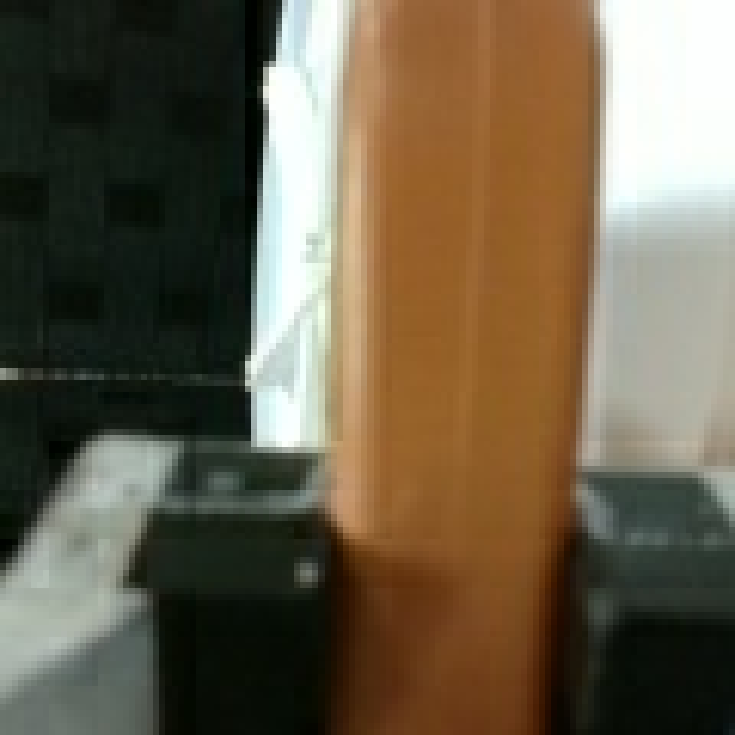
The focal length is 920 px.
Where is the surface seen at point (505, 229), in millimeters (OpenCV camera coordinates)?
(6, -10, 54)

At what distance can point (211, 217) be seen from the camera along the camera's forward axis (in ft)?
2.098

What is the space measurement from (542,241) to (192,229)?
0.614m

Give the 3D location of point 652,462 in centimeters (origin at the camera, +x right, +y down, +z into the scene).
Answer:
(2.9, 0.7, 10.5)

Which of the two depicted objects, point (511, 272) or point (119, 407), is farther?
point (119, 407)

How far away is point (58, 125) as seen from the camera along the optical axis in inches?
23.52

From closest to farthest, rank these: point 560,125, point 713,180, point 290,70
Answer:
point 560,125
point 713,180
point 290,70

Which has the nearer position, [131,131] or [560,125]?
[560,125]

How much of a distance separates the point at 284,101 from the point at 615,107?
0.461ft

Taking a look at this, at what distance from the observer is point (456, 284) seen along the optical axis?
5.5 centimetres

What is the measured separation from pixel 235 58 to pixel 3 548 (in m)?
0.405

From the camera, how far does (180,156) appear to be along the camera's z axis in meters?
0.618

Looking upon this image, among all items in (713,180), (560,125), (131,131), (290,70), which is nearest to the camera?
(560,125)

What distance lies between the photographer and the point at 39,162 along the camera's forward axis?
0.604m

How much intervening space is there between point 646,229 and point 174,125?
1.820 feet

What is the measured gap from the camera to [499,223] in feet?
0.177

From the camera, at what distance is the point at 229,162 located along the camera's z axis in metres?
0.625

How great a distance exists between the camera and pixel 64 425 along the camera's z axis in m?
0.682

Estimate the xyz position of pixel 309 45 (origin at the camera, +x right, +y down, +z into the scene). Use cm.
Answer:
(-2.7, -10.7, 28.4)

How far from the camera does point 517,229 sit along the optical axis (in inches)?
2.13

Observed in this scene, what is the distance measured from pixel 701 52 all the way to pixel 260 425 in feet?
0.766

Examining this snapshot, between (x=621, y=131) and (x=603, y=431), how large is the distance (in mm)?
37

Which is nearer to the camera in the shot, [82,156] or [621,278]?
[621,278]
